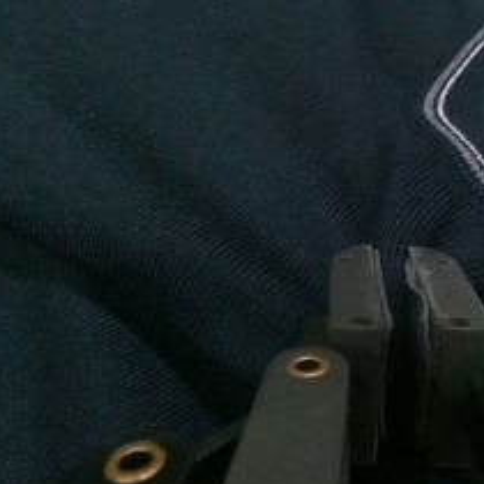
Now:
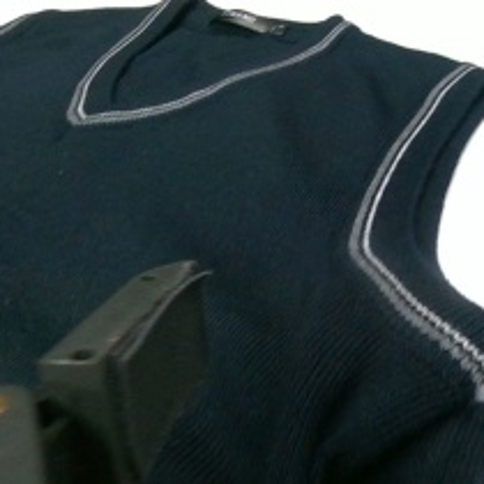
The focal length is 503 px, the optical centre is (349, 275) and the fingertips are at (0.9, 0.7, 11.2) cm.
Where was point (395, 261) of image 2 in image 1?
[473, 133]
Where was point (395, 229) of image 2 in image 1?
[470, 103]
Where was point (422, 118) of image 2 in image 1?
out of view
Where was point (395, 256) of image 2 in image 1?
[472, 129]
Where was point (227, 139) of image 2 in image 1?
[297, 13]
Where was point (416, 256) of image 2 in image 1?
out of view
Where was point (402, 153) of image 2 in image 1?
[477, 51]
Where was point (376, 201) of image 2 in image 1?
[450, 83]
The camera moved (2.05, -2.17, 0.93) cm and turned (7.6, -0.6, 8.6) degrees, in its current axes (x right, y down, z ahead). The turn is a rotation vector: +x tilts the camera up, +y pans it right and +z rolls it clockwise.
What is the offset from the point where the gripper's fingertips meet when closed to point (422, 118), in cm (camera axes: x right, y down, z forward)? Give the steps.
Match in image 1: out of view, so can't triangulate
Depth ≈ 23.9 cm
Right of the camera = (x - centre x) · depth / focal length = (422 - 349) · 23.9 / 503 = 3.5 cm
Down from the camera = (y - centre y) · depth / focal length = (118 - 275) · 23.9 / 503 = -7.5 cm
Offset = (right, down, depth) - fingertips = (3.5, -7.5, 23.9) - (0.9, 0.7, 11.2) = (2.6, -8.2, 12.7) cm
Would closing now pinch that exact spot? no
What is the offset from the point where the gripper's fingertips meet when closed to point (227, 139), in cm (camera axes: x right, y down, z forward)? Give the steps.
Match in image 1: (297, 13)
Lens distortion: small
With the camera's turn undone = (297, 13) rotated by (-7.6, 0.6, -8.6) degrees = (273, 102)
Disparity in x = 273 - 227 = 46 px
Pixels from centre = 273 - 349 = -76 px
Depth = (focal length · move right - pixels from centre · move ahead) / disparity = (503 · 2.05 - (-76) · 0.93) / 46 = (1031.15 - (-70.68)) / 46 = 1101.83 / 46 = 24.0 cm
Right of the camera = (x - centre x) · depth / focal length = (227 - 349) · 24.0 / 503 = -5.8 cm
Down from the camera = (y - centre y) · depth / focal length = (139 - 275) · 24.0 / 503 = -6.5 cm
Offset = (right, down, depth) - fingertips = (-5.8, -6.5, 24.0) - (0.9, 0.7, 11.2) = (-6.7, -7.2, 12.8) cm
Would closing now pinch that exact spot? no
